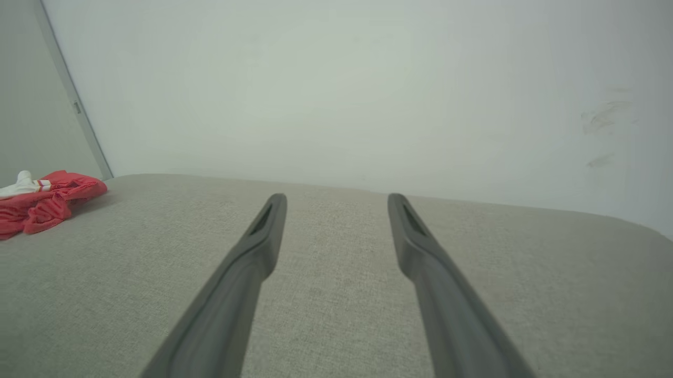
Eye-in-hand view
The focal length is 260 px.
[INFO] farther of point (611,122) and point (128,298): Point (611,122).
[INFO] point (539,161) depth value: 53.9 cm.
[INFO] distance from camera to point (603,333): 20.6 cm.
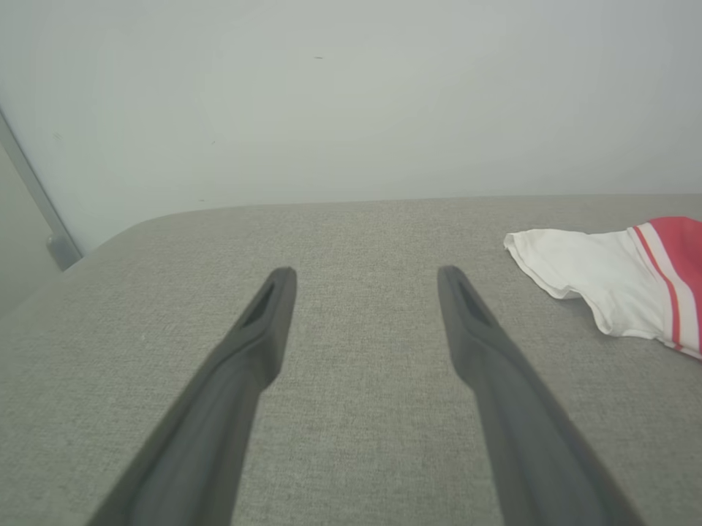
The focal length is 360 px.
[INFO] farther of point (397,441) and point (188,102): Point (188,102).
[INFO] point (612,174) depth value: 57.7 cm.
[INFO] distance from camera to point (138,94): 62.1 cm.
